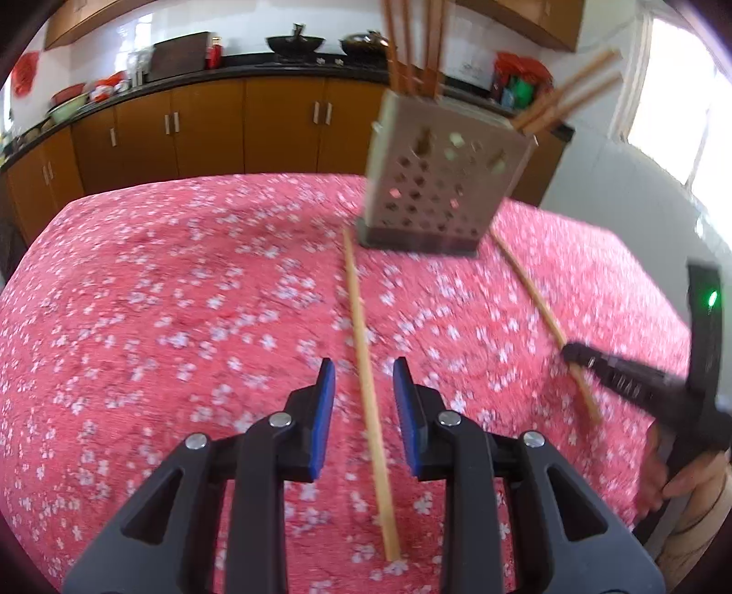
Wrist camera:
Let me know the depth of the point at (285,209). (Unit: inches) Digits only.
10.9
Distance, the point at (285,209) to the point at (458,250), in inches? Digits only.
7.2
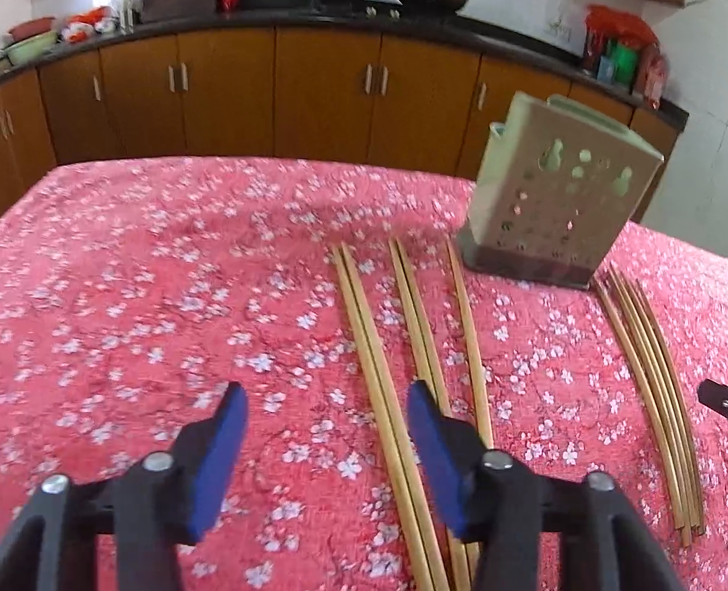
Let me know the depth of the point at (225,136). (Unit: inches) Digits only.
51.6
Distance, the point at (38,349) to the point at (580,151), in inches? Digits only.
14.9
